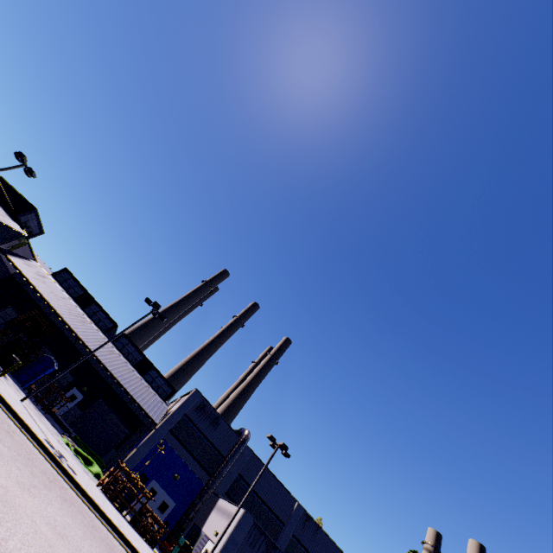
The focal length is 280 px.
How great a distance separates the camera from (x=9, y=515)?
636 cm

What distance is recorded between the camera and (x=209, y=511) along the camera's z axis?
23.9 meters

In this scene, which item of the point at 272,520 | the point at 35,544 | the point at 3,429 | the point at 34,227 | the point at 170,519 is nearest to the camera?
the point at 35,544

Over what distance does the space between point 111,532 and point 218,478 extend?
14.7 m

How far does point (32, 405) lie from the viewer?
70.5 ft

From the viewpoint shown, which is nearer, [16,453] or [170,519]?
[16,453]

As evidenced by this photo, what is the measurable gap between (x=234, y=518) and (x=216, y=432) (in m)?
9.66

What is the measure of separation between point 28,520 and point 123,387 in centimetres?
2300

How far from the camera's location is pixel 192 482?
25750 mm

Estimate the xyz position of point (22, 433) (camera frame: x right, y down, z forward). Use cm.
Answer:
(-1196, 737, 1300)

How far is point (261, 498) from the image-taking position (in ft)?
91.1

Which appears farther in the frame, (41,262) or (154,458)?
(41,262)

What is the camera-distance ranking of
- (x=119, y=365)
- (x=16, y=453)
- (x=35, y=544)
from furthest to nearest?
(x=119, y=365)
(x=16, y=453)
(x=35, y=544)

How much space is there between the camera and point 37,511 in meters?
7.81

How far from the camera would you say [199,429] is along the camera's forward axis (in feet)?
91.6

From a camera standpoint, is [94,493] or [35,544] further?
[94,493]

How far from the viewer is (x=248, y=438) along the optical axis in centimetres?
2870

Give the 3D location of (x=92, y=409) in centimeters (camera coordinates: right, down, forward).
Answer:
(-2040, 1476, 3058)

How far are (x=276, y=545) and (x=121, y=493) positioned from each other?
38.0ft

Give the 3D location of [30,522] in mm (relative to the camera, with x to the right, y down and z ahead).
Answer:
(-6206, 6206, 6980)

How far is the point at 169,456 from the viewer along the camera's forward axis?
25828 mm

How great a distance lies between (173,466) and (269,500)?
1050 cm

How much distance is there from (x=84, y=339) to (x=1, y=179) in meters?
21.1
